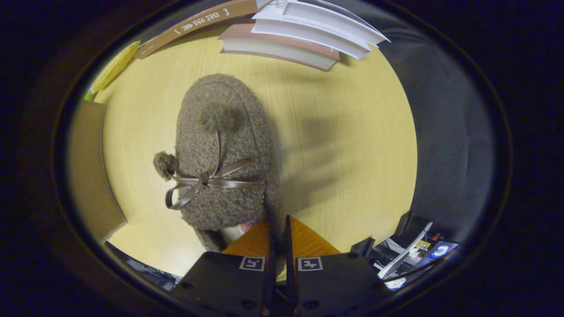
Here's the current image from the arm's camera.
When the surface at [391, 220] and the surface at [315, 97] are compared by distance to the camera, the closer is the surface at [315, 97].
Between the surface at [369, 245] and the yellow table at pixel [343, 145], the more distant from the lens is the surface at [369, 245].
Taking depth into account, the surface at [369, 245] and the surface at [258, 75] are 38 centimeters apart.
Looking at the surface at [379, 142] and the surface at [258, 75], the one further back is the surface at [379, 142].
